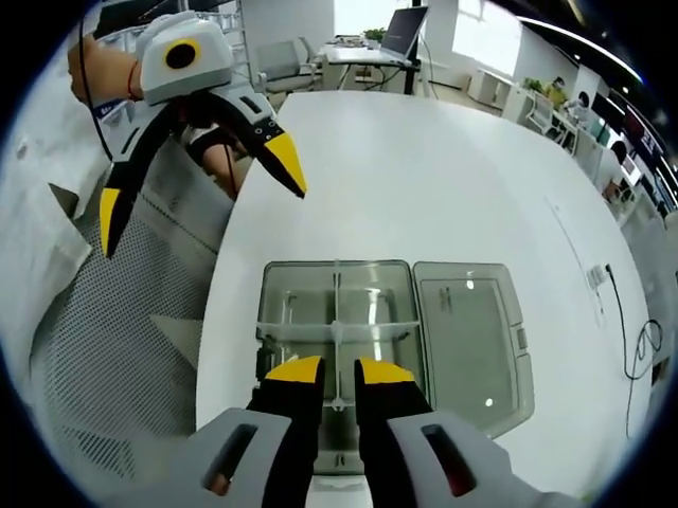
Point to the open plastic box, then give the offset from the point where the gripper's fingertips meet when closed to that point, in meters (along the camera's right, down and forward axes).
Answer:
(298,297), offset (-0.044, -0.024, 0.084)

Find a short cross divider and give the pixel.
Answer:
[371, 331]

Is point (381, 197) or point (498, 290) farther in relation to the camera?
point (381, 197)

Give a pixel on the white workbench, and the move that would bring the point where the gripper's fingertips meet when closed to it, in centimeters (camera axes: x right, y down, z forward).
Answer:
(424, 180), offset (12.2, -17.9, 18.0)

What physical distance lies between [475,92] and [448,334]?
16.030 feet

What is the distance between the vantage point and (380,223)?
10.21 inches

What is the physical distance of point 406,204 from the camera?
0.908 ft

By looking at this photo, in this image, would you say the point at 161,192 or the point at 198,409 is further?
the point at 161,192

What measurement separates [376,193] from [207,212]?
0.225 metres

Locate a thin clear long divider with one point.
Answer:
[337, 297]

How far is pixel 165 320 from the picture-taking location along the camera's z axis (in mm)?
175

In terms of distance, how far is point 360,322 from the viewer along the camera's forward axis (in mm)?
197

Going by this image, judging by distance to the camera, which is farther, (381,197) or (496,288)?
(381,197)

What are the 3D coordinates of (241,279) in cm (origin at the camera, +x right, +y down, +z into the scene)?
(-10.5, 2.2, 22.1)

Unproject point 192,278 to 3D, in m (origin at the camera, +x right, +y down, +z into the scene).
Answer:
(-0.172, 0.023, 0.220)

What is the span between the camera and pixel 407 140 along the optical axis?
14.65 inches

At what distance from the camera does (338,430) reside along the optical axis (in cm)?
14.5

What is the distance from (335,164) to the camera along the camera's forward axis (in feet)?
1.061

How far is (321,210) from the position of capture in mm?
272

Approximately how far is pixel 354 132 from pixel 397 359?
39.0 cm

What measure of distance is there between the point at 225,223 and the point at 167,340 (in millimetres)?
171
